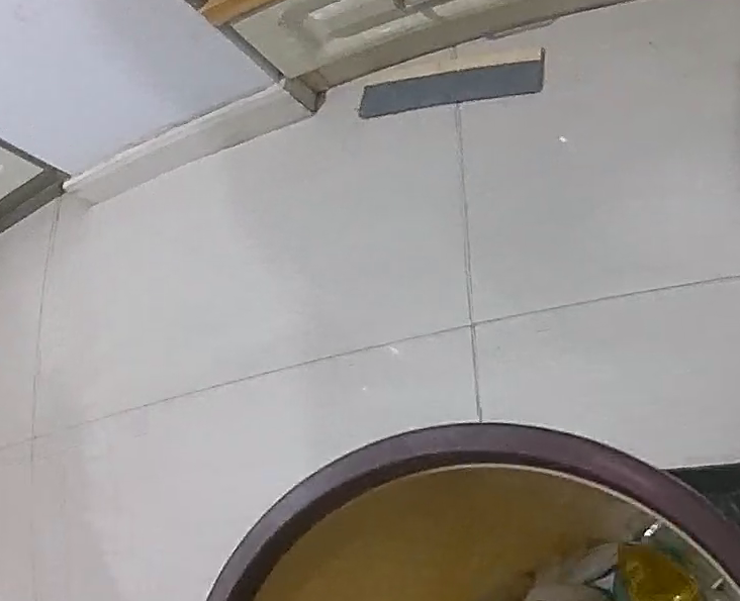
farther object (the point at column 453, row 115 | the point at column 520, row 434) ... point at column 453, row 115
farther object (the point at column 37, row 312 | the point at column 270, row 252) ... point at column 37, row 312
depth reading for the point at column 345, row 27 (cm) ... 91.8
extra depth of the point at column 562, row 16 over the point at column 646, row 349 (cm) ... 17.9
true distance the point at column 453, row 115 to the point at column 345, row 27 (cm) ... 18.0
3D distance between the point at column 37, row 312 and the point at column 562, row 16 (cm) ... 96.7
